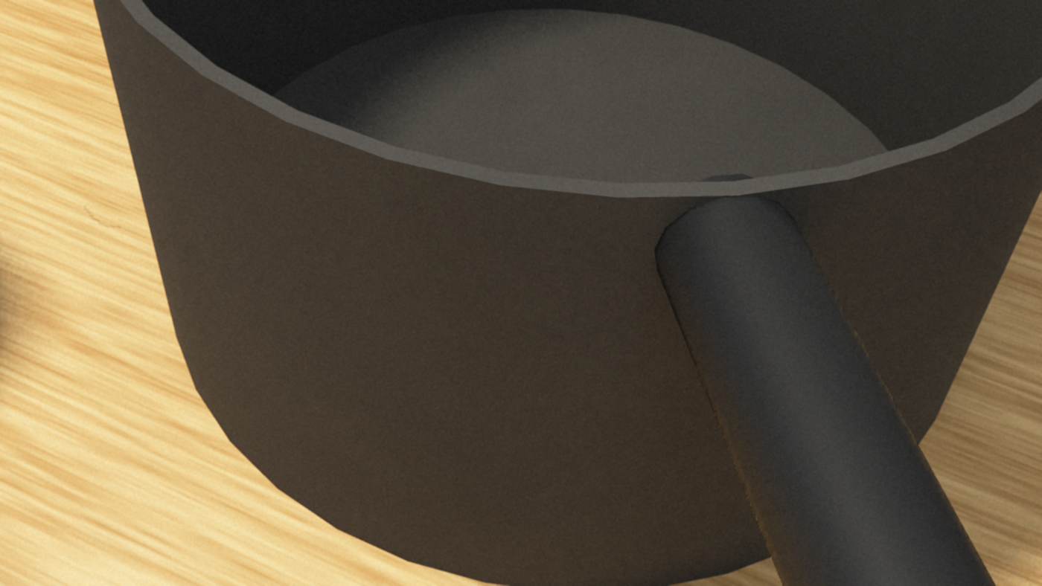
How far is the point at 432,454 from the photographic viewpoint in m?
0.270

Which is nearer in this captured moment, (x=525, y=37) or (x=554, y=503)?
(x=554, y=503)

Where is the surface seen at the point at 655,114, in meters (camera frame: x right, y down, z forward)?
(0.036, -0.048, 0.395)

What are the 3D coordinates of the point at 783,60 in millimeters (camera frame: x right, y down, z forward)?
(73, -65, 409)

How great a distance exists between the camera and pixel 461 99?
1.298 feet

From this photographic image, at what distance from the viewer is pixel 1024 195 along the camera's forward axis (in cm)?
25.9

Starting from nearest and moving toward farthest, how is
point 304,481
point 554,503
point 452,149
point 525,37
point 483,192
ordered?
1. point 483,192
2. point 554,503
3. point 304,481
4. point 452,149
5. point 525,37

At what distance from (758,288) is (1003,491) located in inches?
5.95

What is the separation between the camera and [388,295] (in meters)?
0.239

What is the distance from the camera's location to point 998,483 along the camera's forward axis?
32.2cm

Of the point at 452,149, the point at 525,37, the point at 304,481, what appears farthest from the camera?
the point at 525,37

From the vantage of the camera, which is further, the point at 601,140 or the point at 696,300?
the point at 601,140

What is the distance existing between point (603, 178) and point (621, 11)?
7.0cm

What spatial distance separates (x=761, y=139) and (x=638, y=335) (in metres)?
0.167

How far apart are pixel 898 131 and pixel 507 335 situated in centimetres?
18.2

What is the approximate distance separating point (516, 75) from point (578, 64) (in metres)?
0.018

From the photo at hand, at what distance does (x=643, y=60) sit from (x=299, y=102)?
3.80 inches

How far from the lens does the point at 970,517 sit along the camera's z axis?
0.315 meters

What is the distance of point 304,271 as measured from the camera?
0.806ft

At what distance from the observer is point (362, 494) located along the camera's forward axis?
291 mm

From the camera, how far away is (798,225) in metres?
0.222

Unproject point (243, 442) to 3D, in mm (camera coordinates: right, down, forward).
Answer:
(-60, 32, 314)
